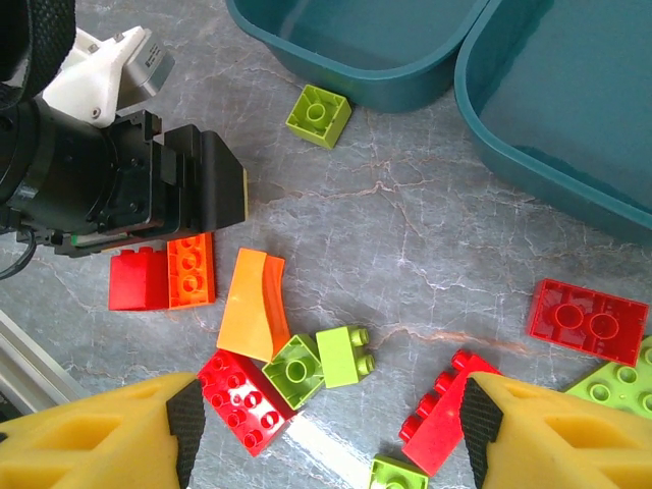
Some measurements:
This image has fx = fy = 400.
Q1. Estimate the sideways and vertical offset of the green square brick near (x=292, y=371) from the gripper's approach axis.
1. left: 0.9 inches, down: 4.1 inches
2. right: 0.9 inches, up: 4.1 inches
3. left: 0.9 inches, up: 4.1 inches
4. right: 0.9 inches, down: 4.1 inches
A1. 1.

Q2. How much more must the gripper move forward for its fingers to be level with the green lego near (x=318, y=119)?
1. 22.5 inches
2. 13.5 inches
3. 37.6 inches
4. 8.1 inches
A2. 4.

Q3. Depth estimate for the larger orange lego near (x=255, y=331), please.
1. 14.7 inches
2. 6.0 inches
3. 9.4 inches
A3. 3.

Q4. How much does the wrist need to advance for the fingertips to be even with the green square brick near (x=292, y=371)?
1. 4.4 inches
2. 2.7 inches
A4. 1.

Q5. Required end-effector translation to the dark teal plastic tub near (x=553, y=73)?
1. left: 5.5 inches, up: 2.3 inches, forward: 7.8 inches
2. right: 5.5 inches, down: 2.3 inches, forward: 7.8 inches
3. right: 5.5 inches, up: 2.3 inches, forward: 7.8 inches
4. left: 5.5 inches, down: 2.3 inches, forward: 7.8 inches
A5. 3.

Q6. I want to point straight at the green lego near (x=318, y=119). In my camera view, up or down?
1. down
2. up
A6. 2.

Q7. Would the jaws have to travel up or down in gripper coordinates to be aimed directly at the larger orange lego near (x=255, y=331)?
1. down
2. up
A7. 1.

